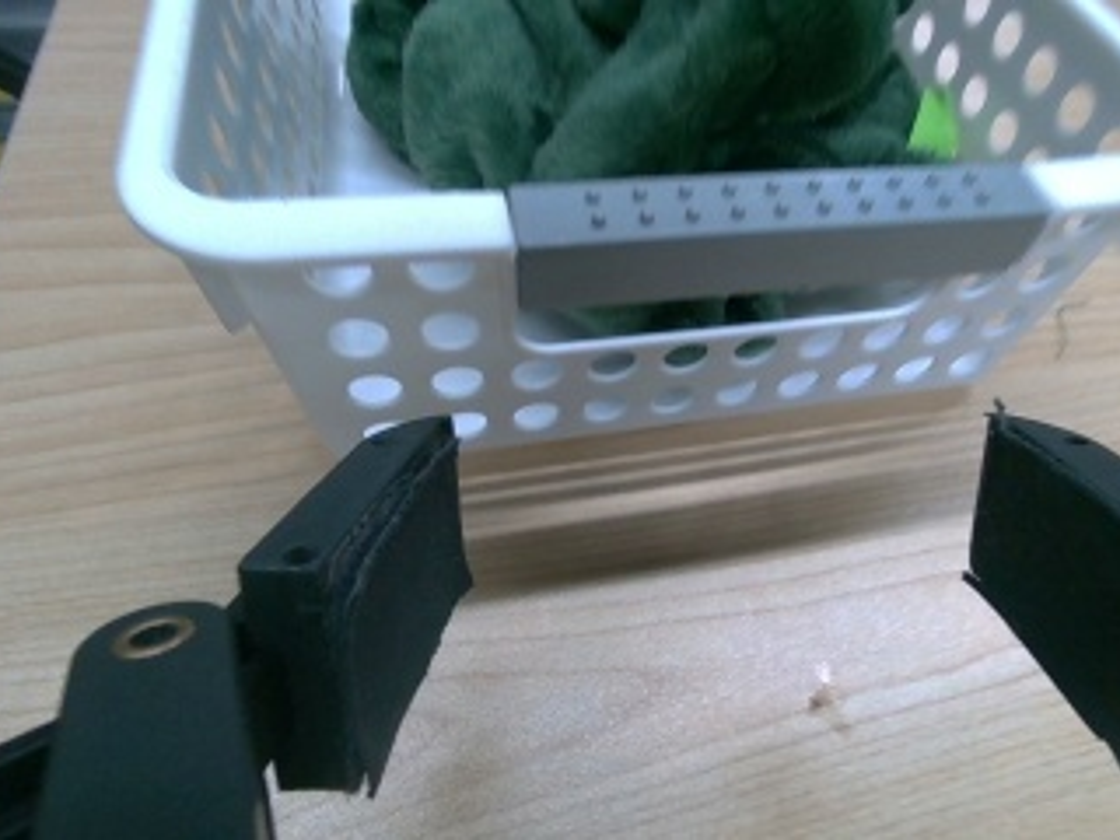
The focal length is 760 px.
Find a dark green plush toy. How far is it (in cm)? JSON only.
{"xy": [512, 92], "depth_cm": 15.4}
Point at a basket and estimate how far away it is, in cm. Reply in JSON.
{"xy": [400, 285], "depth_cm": 10.9}
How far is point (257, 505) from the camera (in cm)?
15.3
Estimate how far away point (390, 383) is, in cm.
13.9
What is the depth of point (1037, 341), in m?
0.202
